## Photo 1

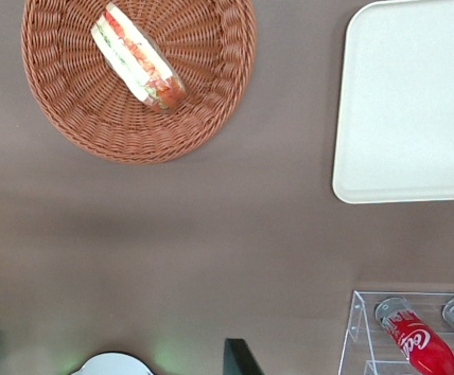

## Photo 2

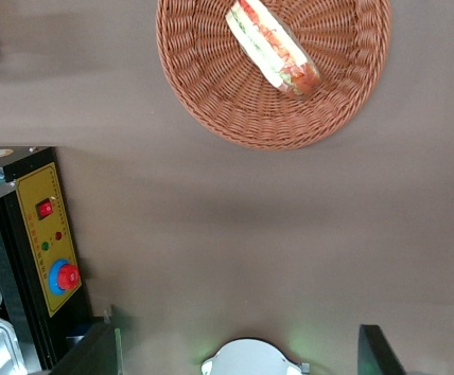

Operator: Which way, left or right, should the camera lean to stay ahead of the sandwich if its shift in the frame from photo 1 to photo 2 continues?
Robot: right
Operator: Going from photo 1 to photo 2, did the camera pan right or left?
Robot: left
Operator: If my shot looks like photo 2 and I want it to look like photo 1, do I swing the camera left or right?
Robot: right
